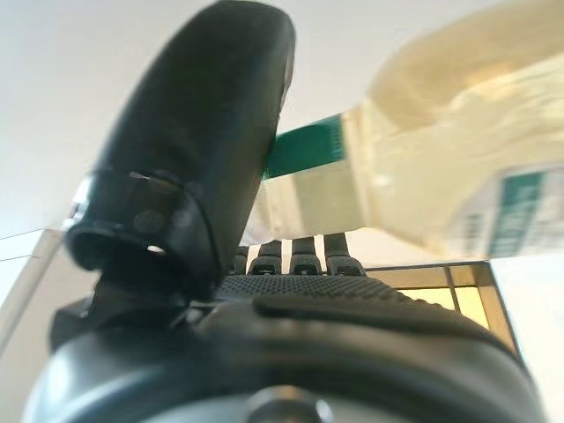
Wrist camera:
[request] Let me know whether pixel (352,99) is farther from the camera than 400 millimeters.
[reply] no
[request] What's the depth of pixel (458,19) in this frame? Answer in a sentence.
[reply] It's roughly 185 millimeters from the lens.
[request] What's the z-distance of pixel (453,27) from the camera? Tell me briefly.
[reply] 188 millimeters.
